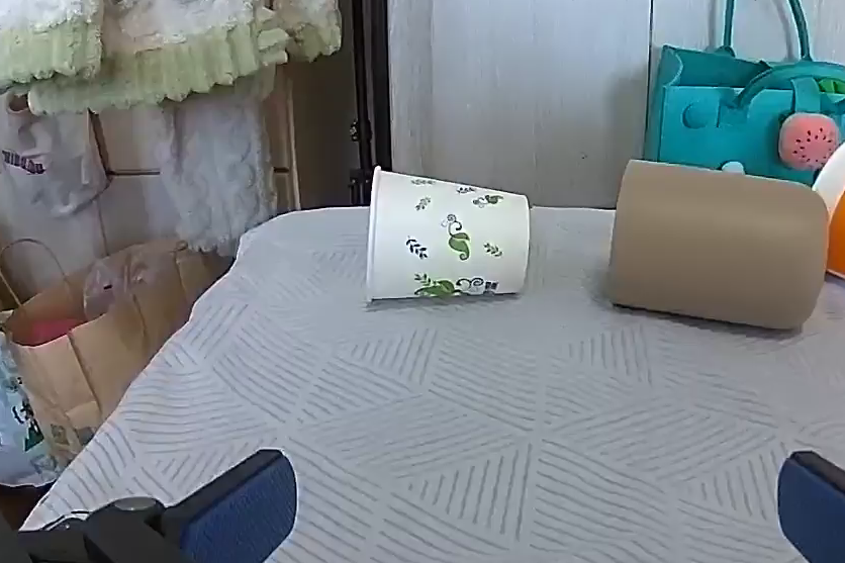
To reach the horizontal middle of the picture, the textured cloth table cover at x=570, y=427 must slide left.
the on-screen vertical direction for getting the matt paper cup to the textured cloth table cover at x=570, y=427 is down
